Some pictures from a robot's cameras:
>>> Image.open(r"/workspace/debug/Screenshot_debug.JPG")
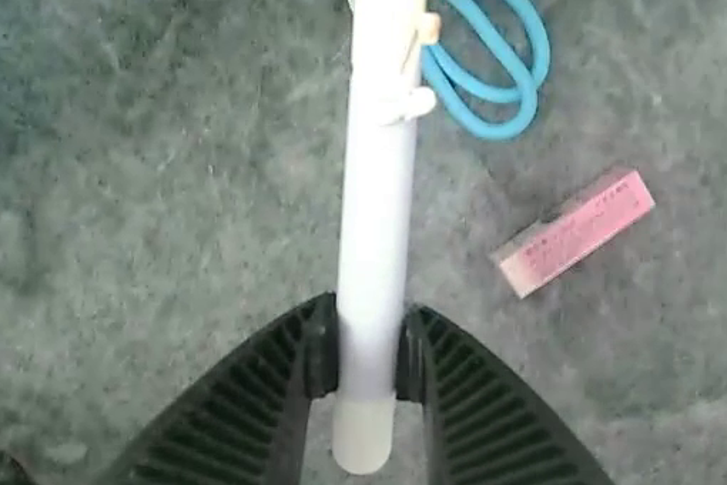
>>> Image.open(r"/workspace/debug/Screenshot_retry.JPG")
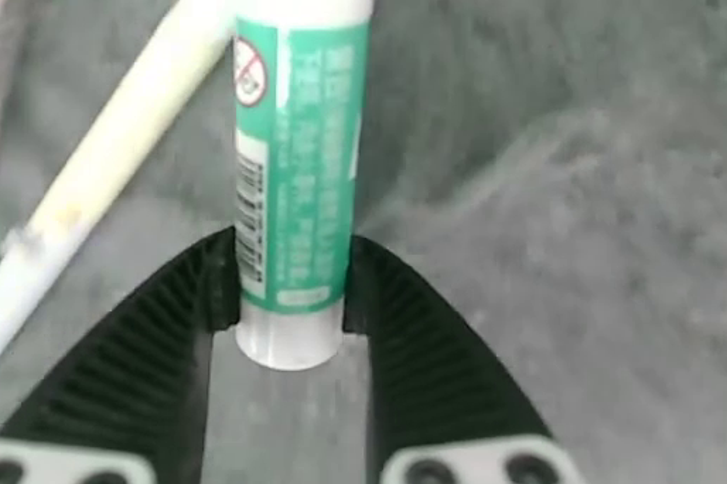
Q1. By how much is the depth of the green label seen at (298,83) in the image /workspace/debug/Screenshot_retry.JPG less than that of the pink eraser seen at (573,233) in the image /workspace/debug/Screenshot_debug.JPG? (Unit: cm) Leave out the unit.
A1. 13.2

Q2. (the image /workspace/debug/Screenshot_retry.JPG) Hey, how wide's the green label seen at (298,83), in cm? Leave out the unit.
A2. 2.0

